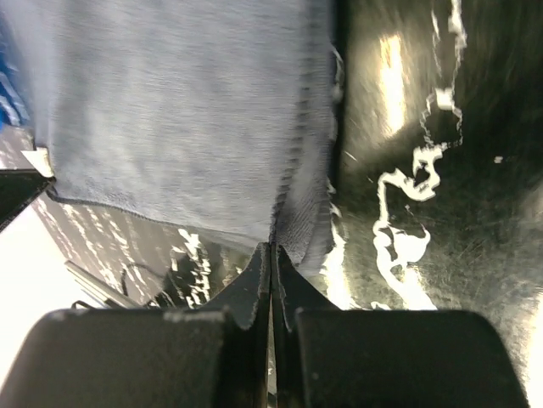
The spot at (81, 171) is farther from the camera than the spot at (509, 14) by 174 millimetres.
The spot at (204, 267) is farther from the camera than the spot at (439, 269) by 140 millimetres.
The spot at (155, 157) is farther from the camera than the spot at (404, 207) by 67 millimetres.
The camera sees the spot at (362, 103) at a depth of 116 millimetres.
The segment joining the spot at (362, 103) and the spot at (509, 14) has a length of 45 millimetres.
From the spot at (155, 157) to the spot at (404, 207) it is 140 millimetres.
